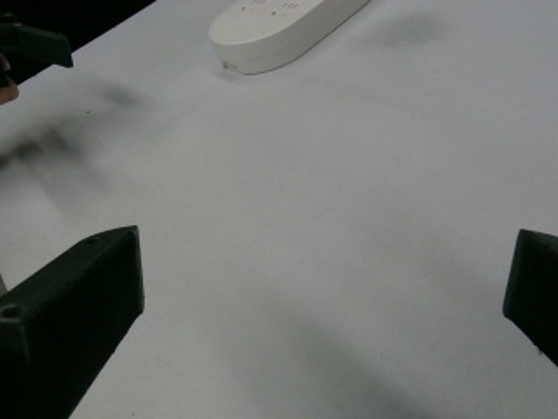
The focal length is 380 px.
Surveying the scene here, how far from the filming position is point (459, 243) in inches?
6.95

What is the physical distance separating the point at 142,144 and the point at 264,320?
0.672ft

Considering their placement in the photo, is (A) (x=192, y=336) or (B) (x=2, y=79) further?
(B) (x=2, y=79)

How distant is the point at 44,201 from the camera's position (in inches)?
12.16

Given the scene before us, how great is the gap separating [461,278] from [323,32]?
255mm

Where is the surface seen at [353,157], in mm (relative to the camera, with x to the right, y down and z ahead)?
(46, -32, 233)

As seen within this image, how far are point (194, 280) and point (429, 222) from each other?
0.129 meters

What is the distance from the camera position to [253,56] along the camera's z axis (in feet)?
1.047

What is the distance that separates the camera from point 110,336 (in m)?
0.080

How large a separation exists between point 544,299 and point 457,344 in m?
0.080

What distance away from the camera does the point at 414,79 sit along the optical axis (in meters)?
0.263

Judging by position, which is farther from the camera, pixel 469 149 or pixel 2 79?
pixel 2 79

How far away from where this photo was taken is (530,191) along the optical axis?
0.181 m

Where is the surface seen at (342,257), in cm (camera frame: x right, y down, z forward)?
(3.2, 2.4, 19.2)

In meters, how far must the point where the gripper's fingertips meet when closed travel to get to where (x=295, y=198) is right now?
0.116

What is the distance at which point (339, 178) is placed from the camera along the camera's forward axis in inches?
8.90

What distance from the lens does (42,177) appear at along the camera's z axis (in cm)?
33.5

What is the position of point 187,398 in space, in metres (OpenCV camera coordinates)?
(-0.041, 0.085, 0.171)

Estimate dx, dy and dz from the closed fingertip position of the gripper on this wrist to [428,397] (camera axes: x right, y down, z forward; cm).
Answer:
(4.6, 6.4, 3.0)

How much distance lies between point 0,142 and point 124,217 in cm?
24.6

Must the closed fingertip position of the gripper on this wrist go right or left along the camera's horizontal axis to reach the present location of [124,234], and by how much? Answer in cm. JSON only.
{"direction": "left", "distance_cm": 4.5}

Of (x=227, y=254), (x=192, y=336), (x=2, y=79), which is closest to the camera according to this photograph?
(x=192, y=336)

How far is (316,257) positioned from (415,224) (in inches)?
2.08

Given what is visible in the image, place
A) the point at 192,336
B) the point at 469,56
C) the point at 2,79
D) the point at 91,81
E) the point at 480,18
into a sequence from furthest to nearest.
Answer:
the point at 91,81, the point at 2,79, the point at 480,18, the point at 469,56, the point at 192,336

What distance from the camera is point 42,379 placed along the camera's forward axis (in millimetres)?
61

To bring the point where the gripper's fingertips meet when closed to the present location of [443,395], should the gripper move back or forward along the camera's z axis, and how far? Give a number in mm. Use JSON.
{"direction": "forward", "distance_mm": 28}
